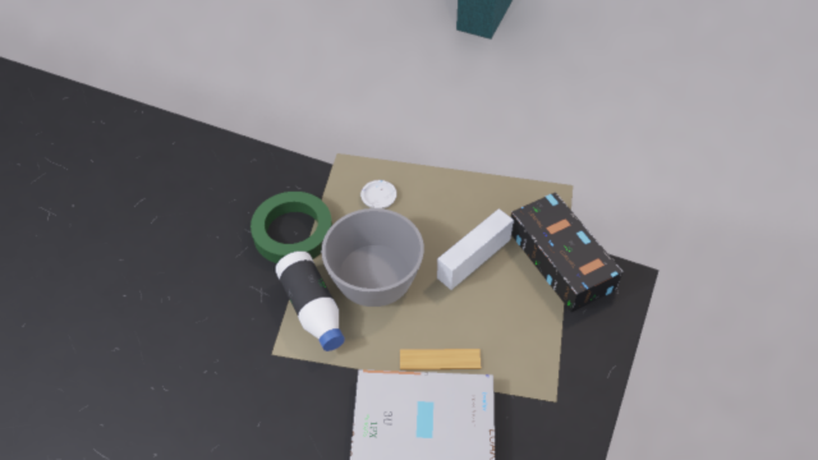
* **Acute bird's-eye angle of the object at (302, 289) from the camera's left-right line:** 63°
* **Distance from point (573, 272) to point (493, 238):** 0.116 m
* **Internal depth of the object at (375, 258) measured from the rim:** 0.060 m
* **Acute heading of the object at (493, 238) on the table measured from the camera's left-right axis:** 44°
